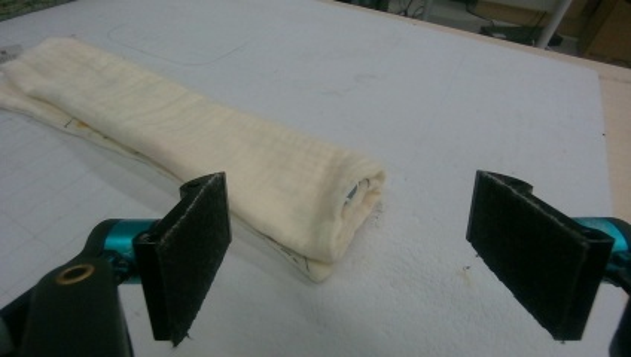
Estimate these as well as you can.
The estimated depth of pixel <280, 118> from the camera is 25 centimeters.
The distance of pixel <493, 125> from pixel <216, 228> is about 24 centimeters.
The estimated depth of pixel <192, 336> from the camera is 14 centimeters.
